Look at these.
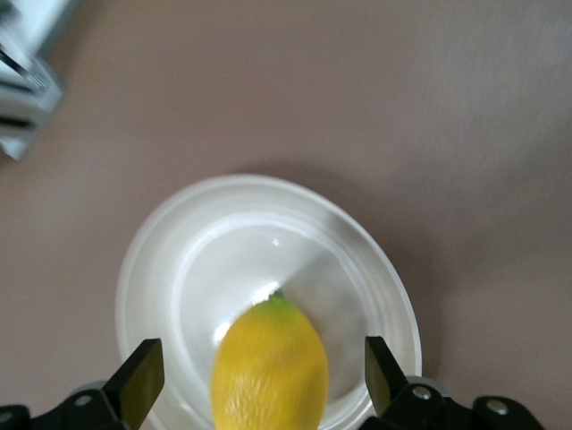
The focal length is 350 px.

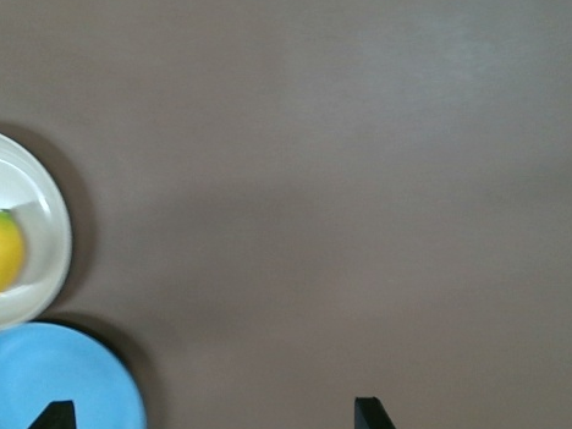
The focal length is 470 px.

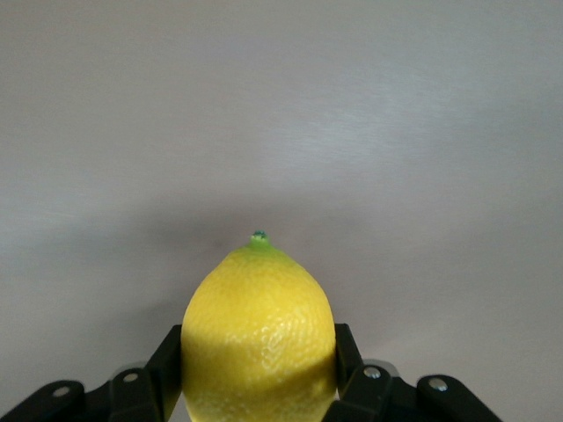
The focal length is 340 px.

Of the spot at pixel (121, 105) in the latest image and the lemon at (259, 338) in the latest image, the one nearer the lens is the lemon at (259, 338) in the latest image.
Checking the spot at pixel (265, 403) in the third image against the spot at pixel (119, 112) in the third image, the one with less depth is the spot at pixel (265, 403) in the third image.
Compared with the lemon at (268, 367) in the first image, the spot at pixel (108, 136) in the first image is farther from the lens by 0.089 metres.
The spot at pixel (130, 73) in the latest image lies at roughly 0.185 metres from the camera.
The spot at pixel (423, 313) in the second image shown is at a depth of 0.444 metres.
